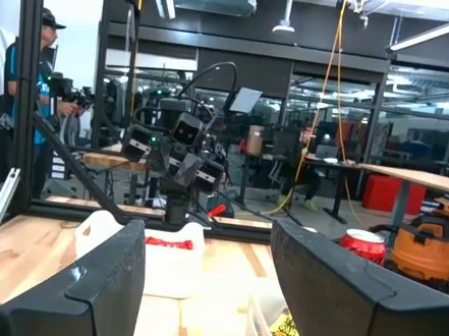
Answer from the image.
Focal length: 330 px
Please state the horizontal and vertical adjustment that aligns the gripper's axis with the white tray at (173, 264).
31 mm left / 224 mm down
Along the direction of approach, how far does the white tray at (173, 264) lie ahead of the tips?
310 mm
